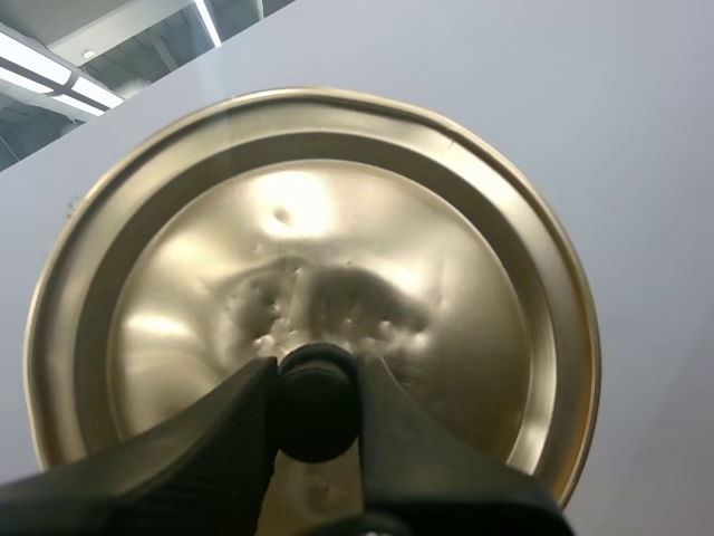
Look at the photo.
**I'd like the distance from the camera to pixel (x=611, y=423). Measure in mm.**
441 mm

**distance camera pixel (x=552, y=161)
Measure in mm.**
395 mm

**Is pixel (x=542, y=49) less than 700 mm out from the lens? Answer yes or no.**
yes

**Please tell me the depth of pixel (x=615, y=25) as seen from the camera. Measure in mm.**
393 mm

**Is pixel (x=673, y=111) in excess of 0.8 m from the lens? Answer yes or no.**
no

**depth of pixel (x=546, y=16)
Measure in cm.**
39.1 cm

